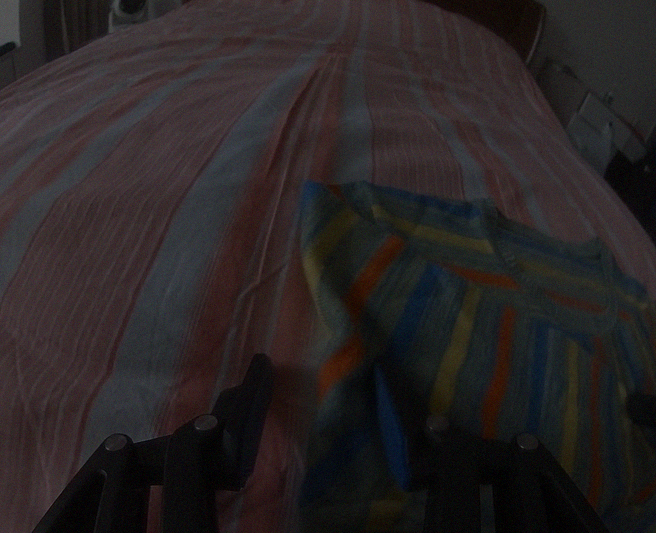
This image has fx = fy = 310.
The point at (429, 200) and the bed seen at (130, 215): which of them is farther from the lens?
the point at (429, 200)
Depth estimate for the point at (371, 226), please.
16.7 cm
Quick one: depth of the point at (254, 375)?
9.6 cm
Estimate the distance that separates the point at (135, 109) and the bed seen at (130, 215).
15.3 cm
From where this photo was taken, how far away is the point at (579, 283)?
19.5 cm
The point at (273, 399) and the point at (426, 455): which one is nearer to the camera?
the point at (426, 455)
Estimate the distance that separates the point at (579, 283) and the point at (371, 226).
19.2 cm
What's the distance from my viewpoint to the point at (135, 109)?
20.9 cm
